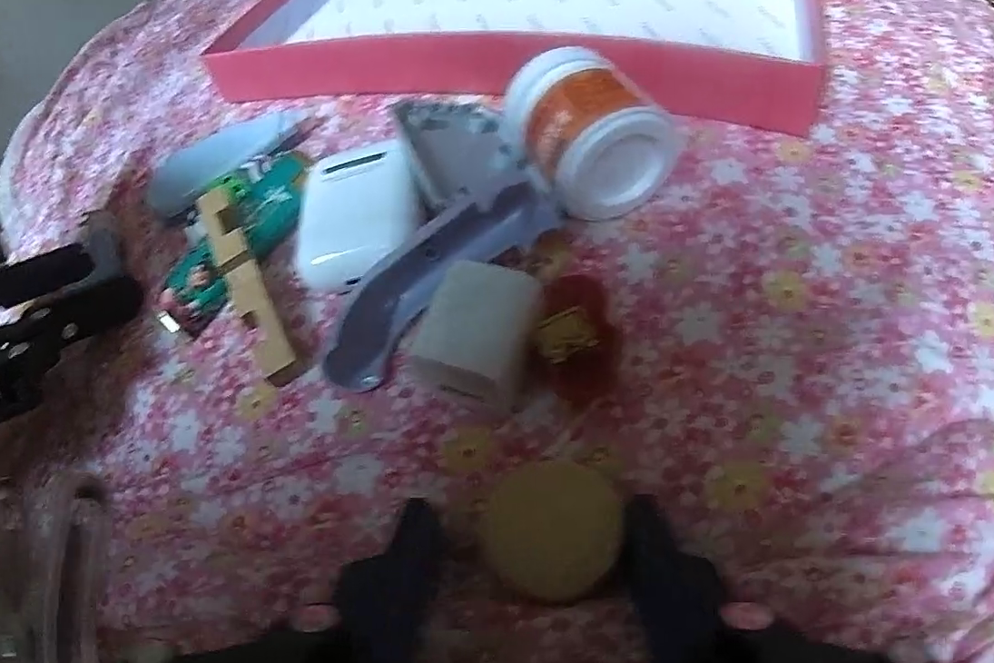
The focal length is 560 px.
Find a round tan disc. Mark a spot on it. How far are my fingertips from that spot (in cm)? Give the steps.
Where the fingertips would meet: at (537, 522), depth ≈ 12.9 cm
Round tan disc: at (555, 519), depth ≈ 11.5 cm
Forward = object depth - fingertip depth = 11.5 - 12.9 = -1.4 cm
Right of the fingertips ≈ 0.4 cm
Down from the fingertips ≈ -0.5 cm
Distance = sqrt(forward^2 + right^2 + down^2) = sqrt((-1.4)^2 + 0.4^2 + (-0.5)^2) = 1.5 cm
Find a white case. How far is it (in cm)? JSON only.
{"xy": [362, 207], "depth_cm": 15.9}
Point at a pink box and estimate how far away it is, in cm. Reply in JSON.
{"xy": [701, 2], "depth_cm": 22.3}
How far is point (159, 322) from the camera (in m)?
0.176
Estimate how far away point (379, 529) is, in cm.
13.1
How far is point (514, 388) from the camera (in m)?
0.135
